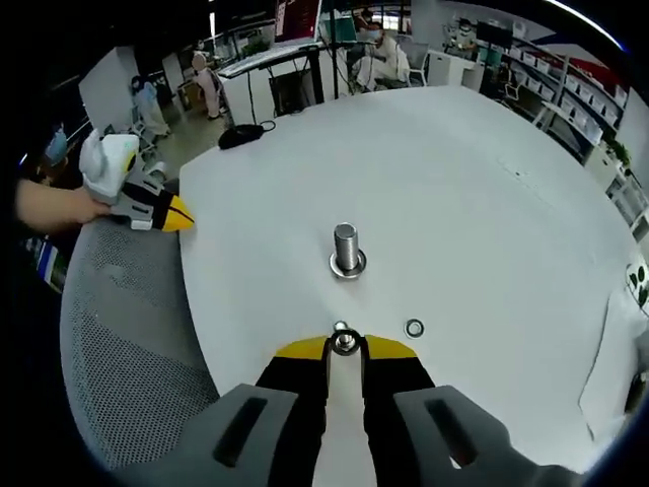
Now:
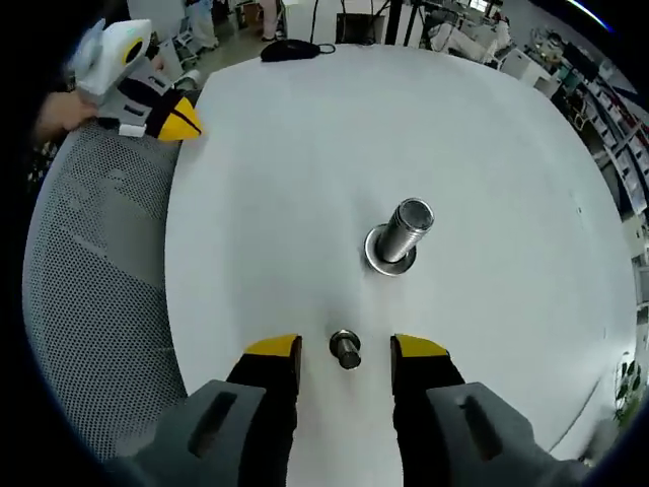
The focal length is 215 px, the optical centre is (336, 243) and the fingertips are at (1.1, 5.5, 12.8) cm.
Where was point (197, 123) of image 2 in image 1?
[189, 214]
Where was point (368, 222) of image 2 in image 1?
[330, 249]
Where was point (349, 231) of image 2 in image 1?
[318, 257]
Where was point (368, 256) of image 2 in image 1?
[334, 270]
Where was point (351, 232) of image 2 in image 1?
[320, 257]
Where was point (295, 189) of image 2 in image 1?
[274, 241]
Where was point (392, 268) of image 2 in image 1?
[354, 272]
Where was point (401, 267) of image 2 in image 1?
[358, 269]
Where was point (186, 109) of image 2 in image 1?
[178, 204]
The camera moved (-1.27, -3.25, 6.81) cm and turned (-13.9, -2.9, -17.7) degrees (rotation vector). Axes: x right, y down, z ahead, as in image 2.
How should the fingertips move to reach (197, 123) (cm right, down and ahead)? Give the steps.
In image 1: (189, 214)
Lens distortion: too large to triangulate
Depth ~ 17.6 cm
Right of the camera ~ -15.6 cm
Down from the camera ~ -13.5 cm
Offset = (right, down, depth) - fingertips = (-15.6, -13.5, 17.6) - (1.1, 5.5, 12.8) = (-16.7, -19.0, 4.8) cm
Would closing now pinch that exact spot? no
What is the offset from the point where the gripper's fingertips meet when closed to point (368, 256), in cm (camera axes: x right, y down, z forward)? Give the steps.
In image 1: (334, 270)
Lens distortion: small
Corrected for the turn = (334, 270) rotated by (13.9, 2.9, 17.7) degrees = (345, 218)
Disparity in y = 218 - 256 = -38 px
Pixels from centre = 218 - 243 = -25 px
Depth = (focal length * move down - pixels from centre * move ahead) / disparity = (215 * (-3.25) - (-25) * 6.81) / (-38) = (-698.75 - (-170.25)) / (-38) = -528.5 / (-38) = 13.9 cm
Right of the camera = (x - centre x) * depth / focal length = (368 - 336) * 13.9 / 215 = 2.1 cm
Down from the camera = (y - centre y) * depth / focal length = (256 - 243) * 13.9 / 215 = 0.8 cm
Offset = (right, down, depth) - fingertips = (2.1, 0.8, 13.9) - (1.1, 5.5, 12.8) = (1.0, -4.7, 1.1) cm
Would closing now pinch that exact spot? no
